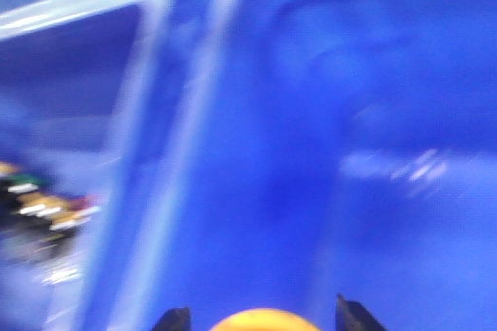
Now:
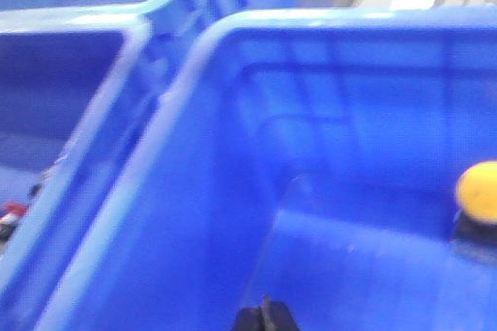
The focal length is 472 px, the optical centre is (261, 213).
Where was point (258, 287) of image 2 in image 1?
[341, 237]
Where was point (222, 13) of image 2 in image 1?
out of view
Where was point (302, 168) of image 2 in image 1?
[366, 98]
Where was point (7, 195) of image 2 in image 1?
[88, 178]
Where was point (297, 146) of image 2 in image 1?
[355, 77]
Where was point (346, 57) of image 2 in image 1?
out of view
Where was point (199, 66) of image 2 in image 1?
[224, 27]
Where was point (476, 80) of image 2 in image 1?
out of view
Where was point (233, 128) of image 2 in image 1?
[278, 82]
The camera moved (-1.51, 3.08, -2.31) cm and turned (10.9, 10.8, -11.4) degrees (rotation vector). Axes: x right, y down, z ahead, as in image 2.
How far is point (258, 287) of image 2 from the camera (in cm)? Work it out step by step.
Same point in image 1: (341, 237)
Lens distortion: small
Corrected for the turn = (341, 237) rotated by (-10.9, -10.8, 11.4) degrees = (237, 335)
Shift in y = 335 - 287 = 48 px
Pixels from centre = 335 - 213 = 122 px
Depth = (focal length * move down - pixels from centre * move ahead) / shift = (472 * 3.08 - 122 * (-2.31)) / 48 = (1453.76 - (-281.82)) / 48 = 1735.58 / 48 = 36.2 cm
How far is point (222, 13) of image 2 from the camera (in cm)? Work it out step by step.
Same point in image 1: out of view, so can't triangulate
Depth by eye ≈ 37.7 cm
